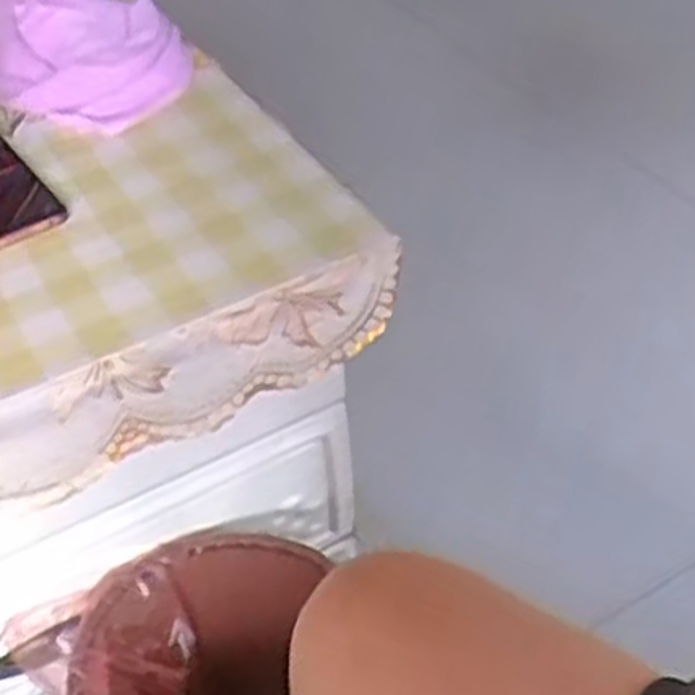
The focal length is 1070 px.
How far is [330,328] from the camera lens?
2.588 feet

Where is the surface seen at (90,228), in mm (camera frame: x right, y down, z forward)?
(-191, -88, 791)

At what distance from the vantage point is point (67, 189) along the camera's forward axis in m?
0.818

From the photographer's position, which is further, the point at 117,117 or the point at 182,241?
the point at 117,117

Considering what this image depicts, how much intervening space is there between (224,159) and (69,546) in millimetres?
338

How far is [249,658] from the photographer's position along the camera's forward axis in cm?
90.9

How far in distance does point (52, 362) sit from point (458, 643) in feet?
1.042

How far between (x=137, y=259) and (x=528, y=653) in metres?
0.385

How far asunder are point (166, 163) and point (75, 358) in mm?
227

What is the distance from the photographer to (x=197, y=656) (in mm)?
892

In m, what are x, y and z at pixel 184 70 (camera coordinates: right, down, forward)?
(-0.143, -0.242, 0.931)

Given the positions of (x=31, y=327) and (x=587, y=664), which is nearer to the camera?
(x=587, y=664)

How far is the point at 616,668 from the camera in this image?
0.545 m

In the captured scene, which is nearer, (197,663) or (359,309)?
(359,309)

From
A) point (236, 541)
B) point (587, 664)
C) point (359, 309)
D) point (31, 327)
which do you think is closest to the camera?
point (587, 664)

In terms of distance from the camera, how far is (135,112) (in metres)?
0.889

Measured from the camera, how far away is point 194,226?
0.791 meters

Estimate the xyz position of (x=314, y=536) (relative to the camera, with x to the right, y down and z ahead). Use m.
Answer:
(-0.031, 0.173, 0.986)

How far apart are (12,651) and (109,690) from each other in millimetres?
101

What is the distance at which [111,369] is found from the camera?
0.698 m

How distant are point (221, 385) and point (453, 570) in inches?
9.62

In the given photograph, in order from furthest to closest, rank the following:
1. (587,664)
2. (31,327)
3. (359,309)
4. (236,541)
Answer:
(236,541) → (359,309) → (31,327) → (587,664)

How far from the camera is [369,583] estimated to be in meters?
0.573
